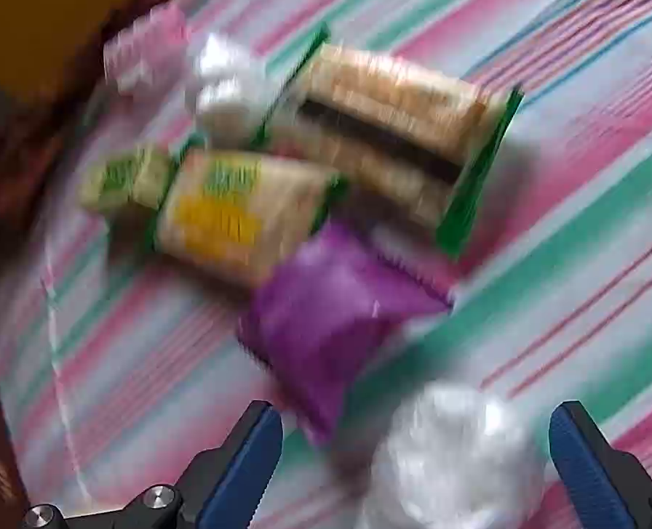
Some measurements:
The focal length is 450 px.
Operator: What's nearer the camera in this picture, the spot at pixel [83, 425] or the spot at pixel [594, 212]? Answer in JSON.
Robot: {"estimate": "spot at pixel [594, 212]"}
Operator: I want the depth gap: how far behind the spot at pixel [536, 519] is the spot at pixel [84, 299]? Measure in millimeters. Answer in JSON.
Robot: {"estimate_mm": 158}
Operator: Give me the depth of the spot at pixel [225, 506]. Measure in millimeters. Answer in JSON.
Robot: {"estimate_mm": 81}
Operator: What is the distance between the camera and the spot at pixel [362, 200]? Measure in millimeters. Answer in JSON.
Robot: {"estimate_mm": 173}
Operator: Could you estimate how far the spot at pixel [86, 403] is from the camera? Measure in millimeters. Answer in JSON.
Robot: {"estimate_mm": 235}
Operator: Please give distance of the spot at pixel [83, 425] from the spot at pixel [594, 212]. Measure in millimeters. Answer in JSON.
Robot: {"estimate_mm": 284}
Operator: Checking: how far is the spot at pixel [536, 519] from the spot at pixel [225, 506]? Measure in millimeters. Answer in JSON.
Robot: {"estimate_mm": 90}
